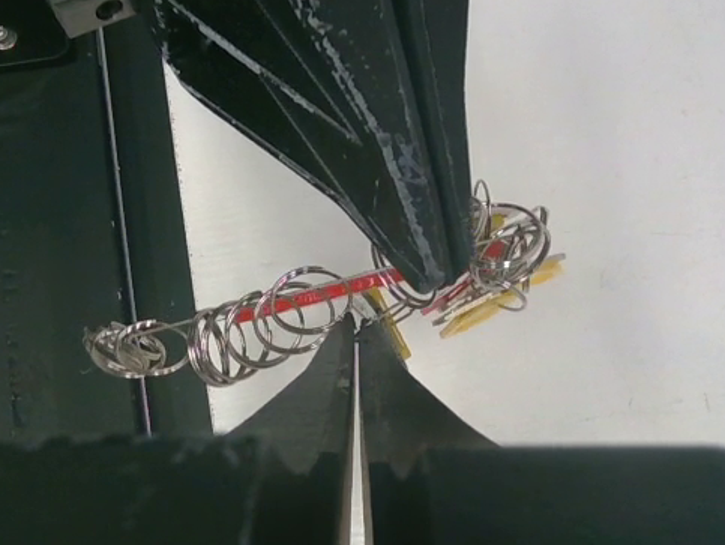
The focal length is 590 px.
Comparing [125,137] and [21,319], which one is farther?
[125,137]

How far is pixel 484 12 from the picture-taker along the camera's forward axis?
1.167ft

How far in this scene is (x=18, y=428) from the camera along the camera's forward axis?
29.4 cm

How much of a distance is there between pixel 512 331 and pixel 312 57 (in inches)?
9.49

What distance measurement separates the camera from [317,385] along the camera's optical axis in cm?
10.1

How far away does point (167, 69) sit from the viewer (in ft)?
1.109

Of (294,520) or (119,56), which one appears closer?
(294,520)

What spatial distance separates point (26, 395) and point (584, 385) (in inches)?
11.56

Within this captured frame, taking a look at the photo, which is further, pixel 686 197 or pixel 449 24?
pixel 686 197

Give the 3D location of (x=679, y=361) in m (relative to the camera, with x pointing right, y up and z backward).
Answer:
(0.176, -0.049, -0.324)

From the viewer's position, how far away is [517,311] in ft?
1.059

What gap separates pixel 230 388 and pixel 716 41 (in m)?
0.357

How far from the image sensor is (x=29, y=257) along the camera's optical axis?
30.9 centimetres

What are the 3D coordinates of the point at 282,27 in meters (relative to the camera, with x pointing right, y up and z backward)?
(-0.015, 0.047, -0.112)

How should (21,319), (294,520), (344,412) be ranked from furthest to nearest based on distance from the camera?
(21,319)
(344,412)
(294,520)

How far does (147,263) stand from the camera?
0.318m

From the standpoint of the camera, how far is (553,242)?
331 millimetres

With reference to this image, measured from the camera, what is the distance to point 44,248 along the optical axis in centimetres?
31.1

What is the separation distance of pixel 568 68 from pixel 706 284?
0.150 metres

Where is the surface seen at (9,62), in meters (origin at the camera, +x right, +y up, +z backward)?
(-0.198, 0.118, -0.324)

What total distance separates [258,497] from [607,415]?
0.319 metres

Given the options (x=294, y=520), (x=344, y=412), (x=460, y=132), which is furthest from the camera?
(x=460, y=132)

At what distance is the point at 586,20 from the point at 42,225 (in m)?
0.339
